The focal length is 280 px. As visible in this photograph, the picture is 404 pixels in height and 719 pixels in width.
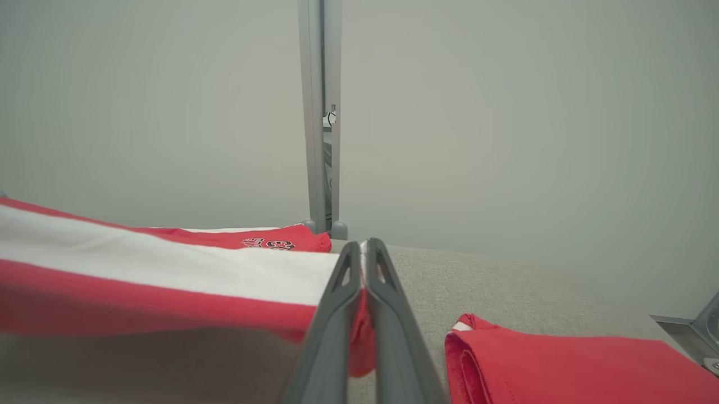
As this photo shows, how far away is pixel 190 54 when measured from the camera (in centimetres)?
53.4

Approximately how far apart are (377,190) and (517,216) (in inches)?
12.36

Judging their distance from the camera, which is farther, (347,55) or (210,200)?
(210,200)

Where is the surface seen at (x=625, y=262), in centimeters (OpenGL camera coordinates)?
(61.7, -9.0, -62.1)

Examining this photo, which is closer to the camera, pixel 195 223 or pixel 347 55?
pixel 347 55

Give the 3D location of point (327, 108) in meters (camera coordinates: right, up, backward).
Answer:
(-0.064, 0.233, -0.559)

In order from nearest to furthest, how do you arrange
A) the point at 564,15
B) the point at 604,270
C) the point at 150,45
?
1. the point at 564,15
2. the point at 150,45
3. the point at 604,270

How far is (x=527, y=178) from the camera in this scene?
1.854 ft

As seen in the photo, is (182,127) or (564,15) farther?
(182,127)

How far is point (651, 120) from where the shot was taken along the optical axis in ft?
1.579

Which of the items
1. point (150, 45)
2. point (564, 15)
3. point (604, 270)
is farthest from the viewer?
point (604, 270)

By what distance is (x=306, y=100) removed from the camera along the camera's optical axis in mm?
556

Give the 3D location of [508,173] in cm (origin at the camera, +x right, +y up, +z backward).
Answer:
(30.7, 10.3, -56.6)

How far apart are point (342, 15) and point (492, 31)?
25.9 cm

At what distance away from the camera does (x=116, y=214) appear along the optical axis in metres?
0.736

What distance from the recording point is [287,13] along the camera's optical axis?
49.0cm

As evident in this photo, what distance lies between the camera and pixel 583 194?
1.850 ft

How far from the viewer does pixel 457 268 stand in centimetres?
33.2

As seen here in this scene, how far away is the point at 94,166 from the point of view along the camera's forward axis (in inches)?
26.59

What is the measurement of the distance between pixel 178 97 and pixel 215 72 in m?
0.106

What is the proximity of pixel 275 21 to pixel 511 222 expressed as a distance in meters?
0.624

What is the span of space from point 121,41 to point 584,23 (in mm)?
853

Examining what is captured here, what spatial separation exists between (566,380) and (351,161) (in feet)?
1.690
